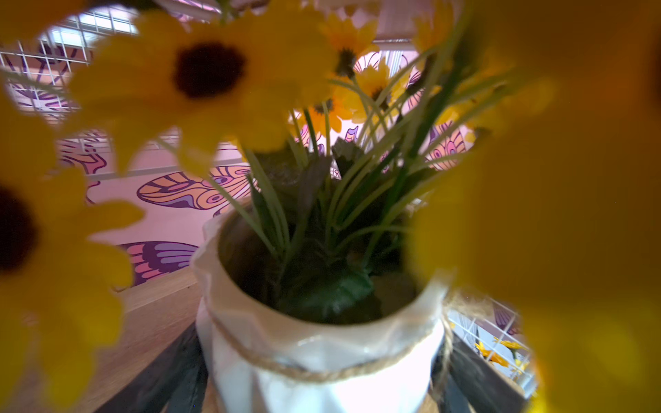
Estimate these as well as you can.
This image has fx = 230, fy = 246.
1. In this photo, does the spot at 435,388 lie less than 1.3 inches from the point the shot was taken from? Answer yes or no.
no
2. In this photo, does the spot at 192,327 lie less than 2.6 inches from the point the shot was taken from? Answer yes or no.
no
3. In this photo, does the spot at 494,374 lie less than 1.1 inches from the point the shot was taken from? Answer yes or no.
no
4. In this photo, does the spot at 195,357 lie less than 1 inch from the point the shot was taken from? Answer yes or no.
no
